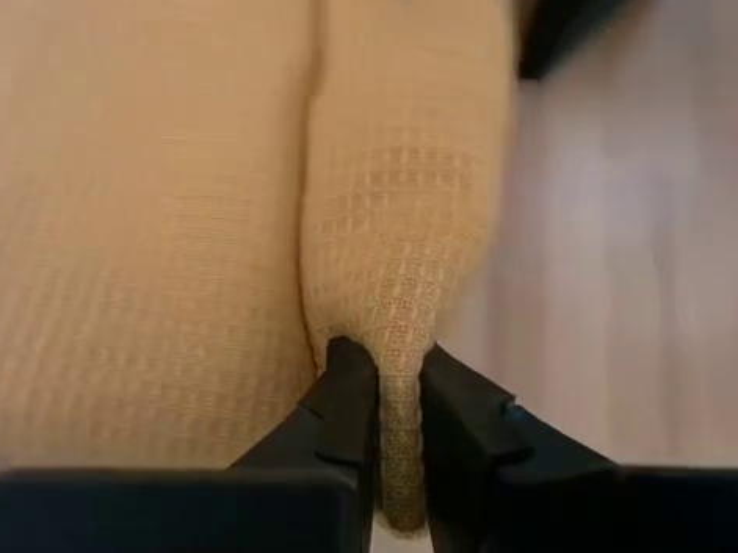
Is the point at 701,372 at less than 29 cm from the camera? Yes.
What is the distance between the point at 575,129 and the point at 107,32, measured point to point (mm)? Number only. 155
